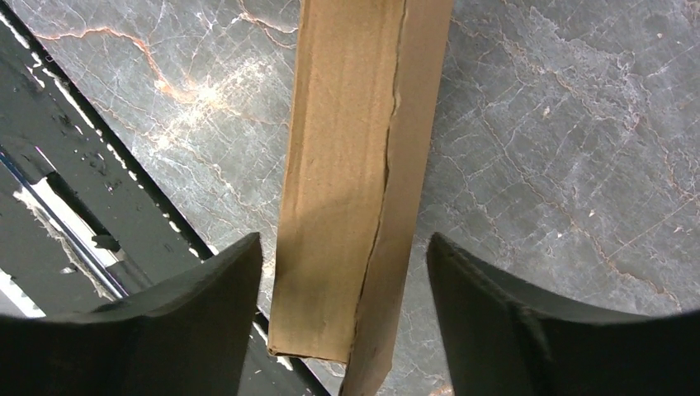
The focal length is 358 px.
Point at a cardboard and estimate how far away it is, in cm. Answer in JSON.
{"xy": [355, 165], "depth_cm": 12.3}
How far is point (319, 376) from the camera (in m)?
0.25
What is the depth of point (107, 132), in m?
0.22
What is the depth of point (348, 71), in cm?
12.0
